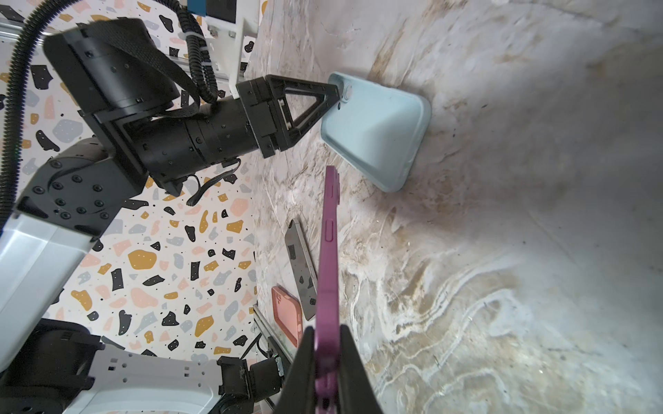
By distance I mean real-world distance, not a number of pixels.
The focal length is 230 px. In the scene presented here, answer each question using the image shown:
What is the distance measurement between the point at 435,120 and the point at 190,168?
0.744ft

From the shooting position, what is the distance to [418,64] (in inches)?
6.97

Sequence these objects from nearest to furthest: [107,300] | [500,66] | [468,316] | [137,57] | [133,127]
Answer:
[500,66] → [468,316] → [137,57] → [133,127] → [107,300]

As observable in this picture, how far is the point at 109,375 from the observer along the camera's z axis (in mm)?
301

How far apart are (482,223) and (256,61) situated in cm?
66.4

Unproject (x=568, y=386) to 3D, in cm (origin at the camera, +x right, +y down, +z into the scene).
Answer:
(11.5, 8.1, 11.1)

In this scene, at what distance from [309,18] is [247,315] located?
0.776 metres

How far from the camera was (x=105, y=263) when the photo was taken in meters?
0.625

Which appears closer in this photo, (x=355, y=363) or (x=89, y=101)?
(x=355, y=363)

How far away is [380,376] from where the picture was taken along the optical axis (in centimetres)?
23.0

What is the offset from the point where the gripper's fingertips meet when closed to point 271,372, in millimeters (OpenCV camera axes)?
(-112, 271, 381)

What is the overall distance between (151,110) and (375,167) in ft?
0.667

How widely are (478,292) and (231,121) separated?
0.787 ft

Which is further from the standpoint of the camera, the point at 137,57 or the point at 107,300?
the point at 107,300

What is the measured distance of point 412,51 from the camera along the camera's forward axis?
0.181 meters

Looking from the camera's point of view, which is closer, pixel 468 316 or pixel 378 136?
pixel 468 316

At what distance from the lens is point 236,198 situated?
784mm

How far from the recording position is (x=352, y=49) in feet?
0.815

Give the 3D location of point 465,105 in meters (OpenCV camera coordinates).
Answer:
(0.088, -0.060, 0.148)

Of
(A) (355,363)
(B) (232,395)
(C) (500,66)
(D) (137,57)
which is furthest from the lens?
(B) (232,395)

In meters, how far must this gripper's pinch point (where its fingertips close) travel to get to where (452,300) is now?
0.110

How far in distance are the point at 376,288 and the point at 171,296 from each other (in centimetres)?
70.3

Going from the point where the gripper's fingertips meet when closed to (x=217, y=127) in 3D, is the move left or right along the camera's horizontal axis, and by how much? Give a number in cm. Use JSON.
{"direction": "left", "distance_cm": 10.4}

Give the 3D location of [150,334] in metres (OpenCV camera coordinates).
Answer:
(-0.499, 0.341, 0.655)

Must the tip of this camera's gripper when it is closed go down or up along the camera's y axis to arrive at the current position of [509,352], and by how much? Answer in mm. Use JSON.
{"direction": "down", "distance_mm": 28}

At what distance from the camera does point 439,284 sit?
0.169m

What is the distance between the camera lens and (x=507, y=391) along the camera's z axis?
133mm
